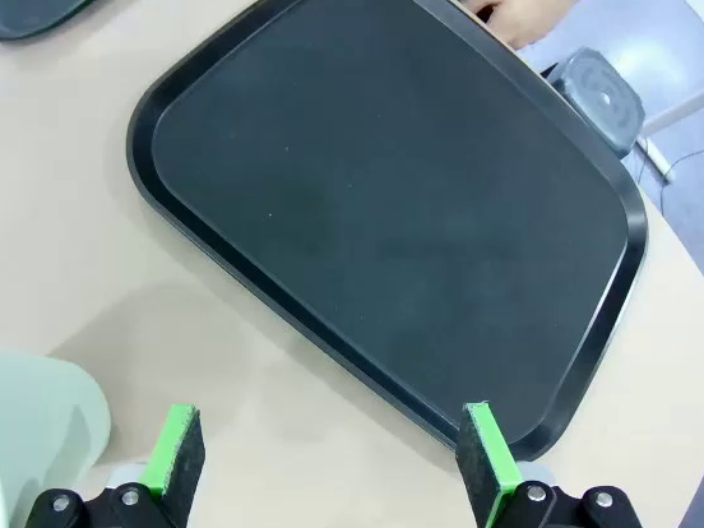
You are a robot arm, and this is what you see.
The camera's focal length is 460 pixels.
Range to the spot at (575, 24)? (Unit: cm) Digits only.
160.1

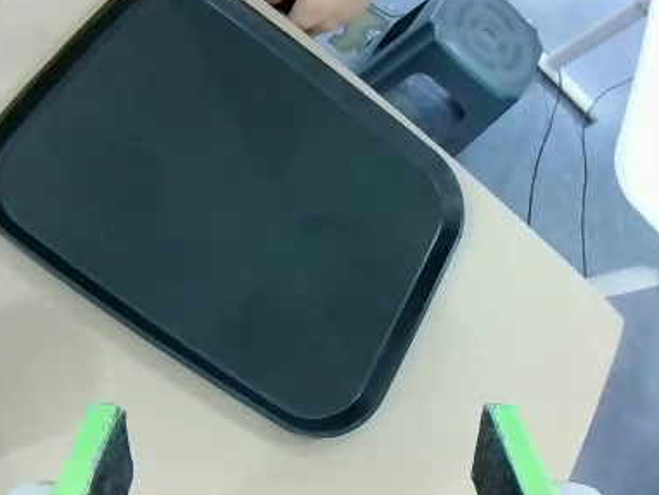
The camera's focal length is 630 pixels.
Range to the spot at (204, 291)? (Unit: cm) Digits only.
43.3

